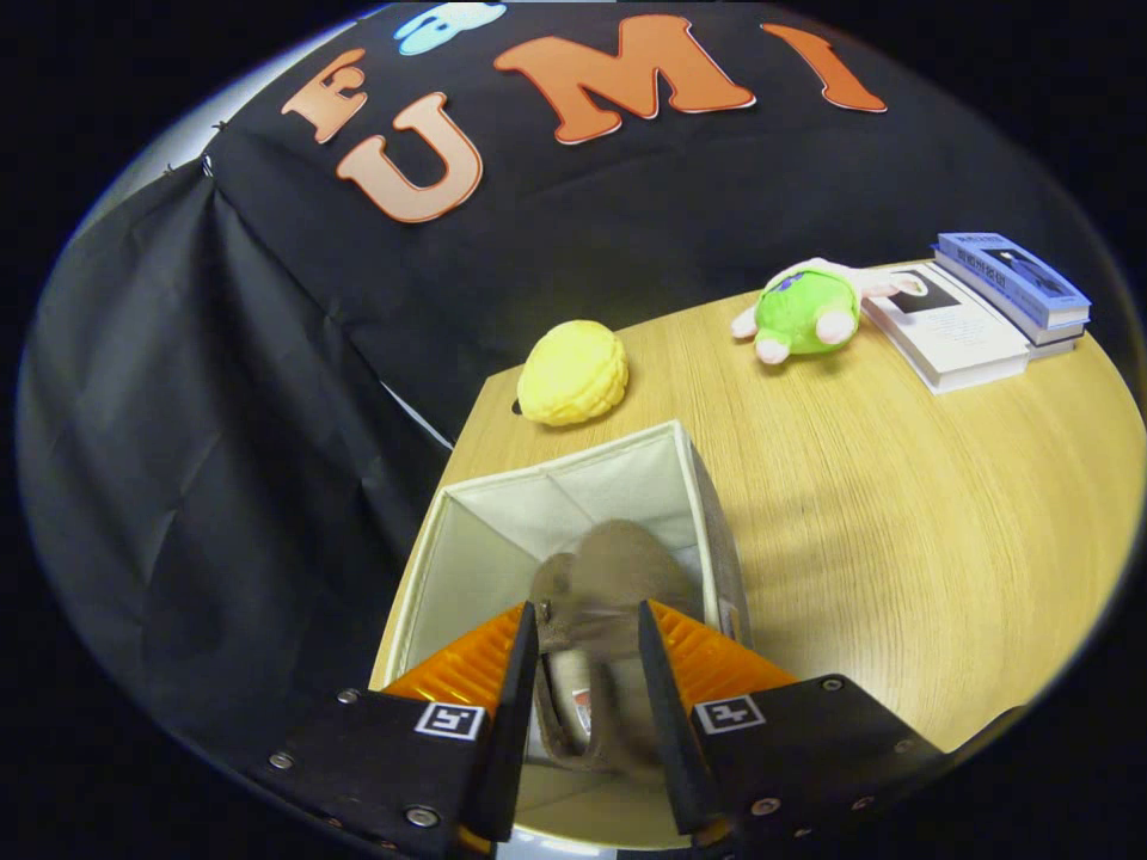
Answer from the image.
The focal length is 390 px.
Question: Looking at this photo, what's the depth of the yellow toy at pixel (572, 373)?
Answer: Roughly 48.6 cm from the viewpoint.

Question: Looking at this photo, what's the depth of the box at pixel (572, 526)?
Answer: Roughly 29.8 cm from the viewpoint.

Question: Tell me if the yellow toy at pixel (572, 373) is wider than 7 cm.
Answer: Yes

